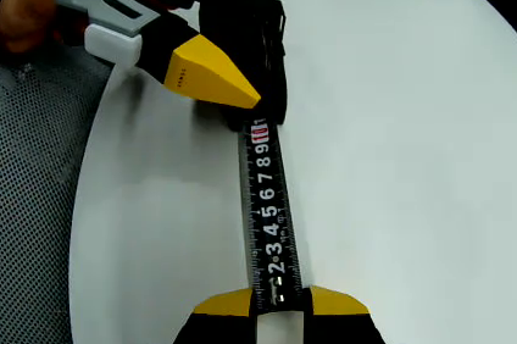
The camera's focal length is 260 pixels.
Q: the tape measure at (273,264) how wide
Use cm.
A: 2.3 cm.
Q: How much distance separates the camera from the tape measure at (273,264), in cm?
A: 11.1 cm.
